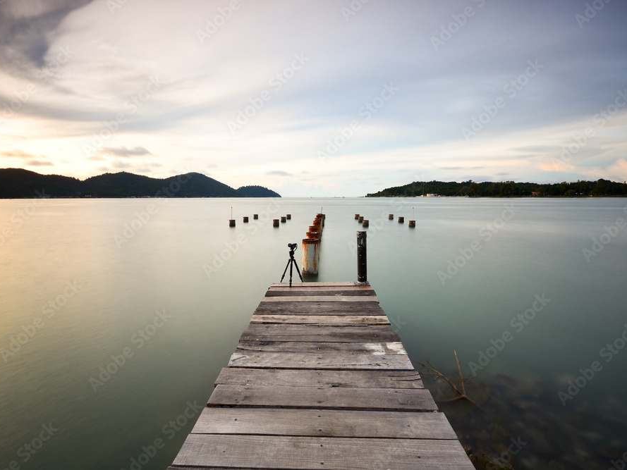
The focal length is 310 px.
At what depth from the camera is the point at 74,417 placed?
14.0ft

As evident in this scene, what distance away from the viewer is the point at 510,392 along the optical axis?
4.83 m

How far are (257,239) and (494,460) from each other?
62.0ft

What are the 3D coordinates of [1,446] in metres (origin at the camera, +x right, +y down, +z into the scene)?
(-3.88, 2.63, 3.83)

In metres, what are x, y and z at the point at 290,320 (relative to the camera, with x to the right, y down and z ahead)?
(-0.38, 1.39, 5.04)

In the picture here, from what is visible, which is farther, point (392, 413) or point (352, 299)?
point (352, 299)

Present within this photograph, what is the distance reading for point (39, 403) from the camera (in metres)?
4.55

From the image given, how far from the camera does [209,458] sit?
2.31 m

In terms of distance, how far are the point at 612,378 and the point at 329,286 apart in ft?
16.9

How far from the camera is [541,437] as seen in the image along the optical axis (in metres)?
3.97

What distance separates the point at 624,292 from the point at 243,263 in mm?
13540

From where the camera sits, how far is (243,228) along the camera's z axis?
28.3 metres

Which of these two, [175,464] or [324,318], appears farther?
[324,318]

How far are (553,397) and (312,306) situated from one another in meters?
3.89

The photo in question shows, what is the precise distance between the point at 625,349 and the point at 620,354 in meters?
0.29

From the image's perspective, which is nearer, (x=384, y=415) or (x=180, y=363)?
(x=384, y=415)

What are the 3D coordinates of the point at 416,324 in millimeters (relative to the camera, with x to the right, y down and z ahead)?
(2411, 2116, 7399)

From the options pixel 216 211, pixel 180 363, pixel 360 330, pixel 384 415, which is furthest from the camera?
pixel 216 211

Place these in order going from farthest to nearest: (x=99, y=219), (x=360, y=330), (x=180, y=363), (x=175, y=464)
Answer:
(x=99, y=219) > (x=180, y=363) > (x=360, y=330) > (x=175, y=464)

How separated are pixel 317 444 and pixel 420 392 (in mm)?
1242

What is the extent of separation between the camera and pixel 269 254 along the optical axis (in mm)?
16074

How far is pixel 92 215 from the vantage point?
41480 mm

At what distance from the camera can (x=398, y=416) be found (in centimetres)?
280
